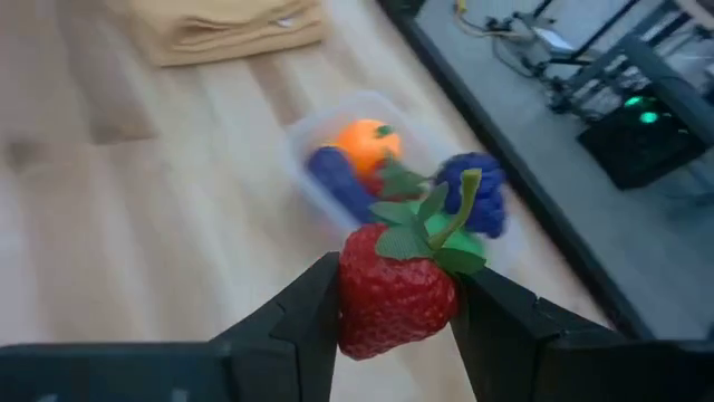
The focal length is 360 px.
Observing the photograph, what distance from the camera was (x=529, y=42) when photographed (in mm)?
2946

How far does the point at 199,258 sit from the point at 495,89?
2455 millimetres

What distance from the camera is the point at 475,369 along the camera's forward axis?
0.273 feet

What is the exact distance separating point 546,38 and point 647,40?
68.0 cm

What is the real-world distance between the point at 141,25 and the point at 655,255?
8.624 feet

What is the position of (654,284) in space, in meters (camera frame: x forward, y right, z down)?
(1.903, 1.577, 0.427)

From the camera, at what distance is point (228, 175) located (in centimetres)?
26.4

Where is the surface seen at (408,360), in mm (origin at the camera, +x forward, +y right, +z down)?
(249, 35, 108)

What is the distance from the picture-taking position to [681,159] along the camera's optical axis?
2.00m

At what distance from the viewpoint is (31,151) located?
0.713ft

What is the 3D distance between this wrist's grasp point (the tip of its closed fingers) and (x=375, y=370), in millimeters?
155

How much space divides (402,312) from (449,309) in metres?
0.01

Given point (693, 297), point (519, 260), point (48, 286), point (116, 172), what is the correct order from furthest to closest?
point (693, 297) → point (519, 260) → point (116, 172) → point (48, 286)

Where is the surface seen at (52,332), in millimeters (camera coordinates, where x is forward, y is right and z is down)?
(179, -152, 64)

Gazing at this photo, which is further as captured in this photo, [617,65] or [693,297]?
[617,65]

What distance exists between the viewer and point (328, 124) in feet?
0.86

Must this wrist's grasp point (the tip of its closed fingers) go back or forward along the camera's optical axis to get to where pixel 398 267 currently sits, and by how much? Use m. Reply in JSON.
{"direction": "back", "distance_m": 0.025}

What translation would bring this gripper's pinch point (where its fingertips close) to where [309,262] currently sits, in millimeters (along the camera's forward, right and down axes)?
(146, -44, 23)

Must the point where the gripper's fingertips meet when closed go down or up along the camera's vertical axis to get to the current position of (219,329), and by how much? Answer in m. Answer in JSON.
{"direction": "down", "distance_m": 0.055}

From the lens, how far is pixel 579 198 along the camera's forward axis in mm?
2066

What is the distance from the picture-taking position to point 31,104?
0.23 meters

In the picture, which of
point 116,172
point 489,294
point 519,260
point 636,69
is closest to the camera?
point 489,294

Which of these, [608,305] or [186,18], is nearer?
[186,18]

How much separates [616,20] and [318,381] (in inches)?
135.20

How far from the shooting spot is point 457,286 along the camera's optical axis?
0.298 ft

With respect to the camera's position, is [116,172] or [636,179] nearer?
[116,172]

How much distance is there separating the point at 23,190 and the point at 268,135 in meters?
0.16
